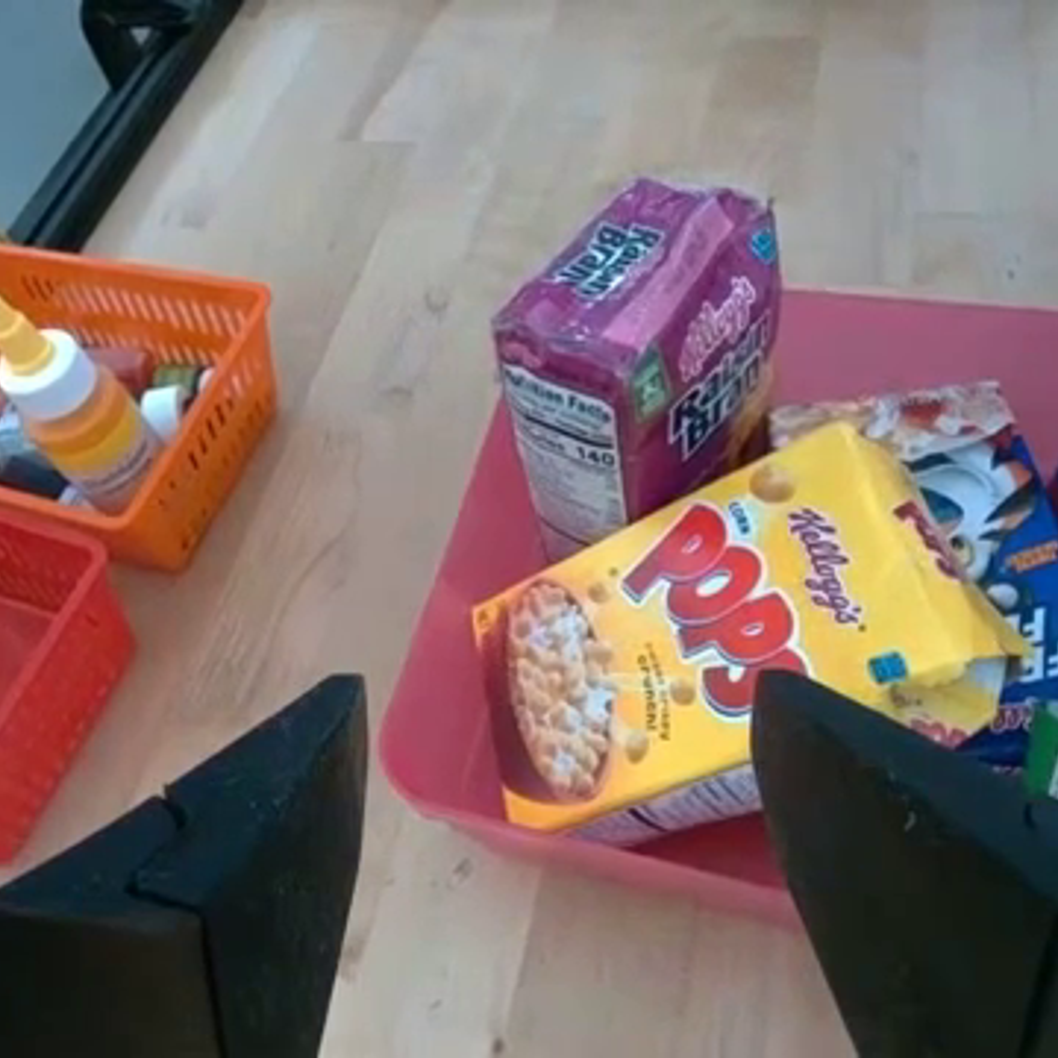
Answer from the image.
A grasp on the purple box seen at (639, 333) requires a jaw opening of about 7.8 centimetres.
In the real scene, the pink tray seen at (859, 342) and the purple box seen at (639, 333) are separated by 11.9 centimetres, point to point.
